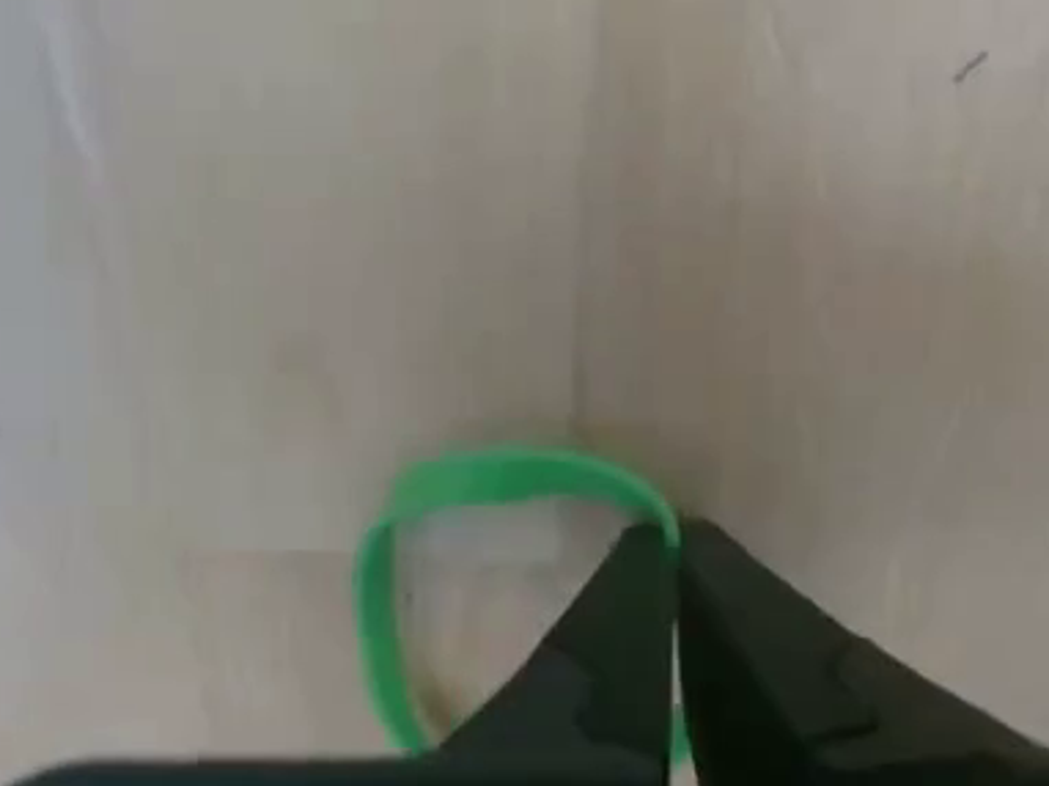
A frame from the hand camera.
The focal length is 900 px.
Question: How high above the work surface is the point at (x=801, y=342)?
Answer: 0.0 centimetres

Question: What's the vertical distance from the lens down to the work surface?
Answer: 7.9 centimetres

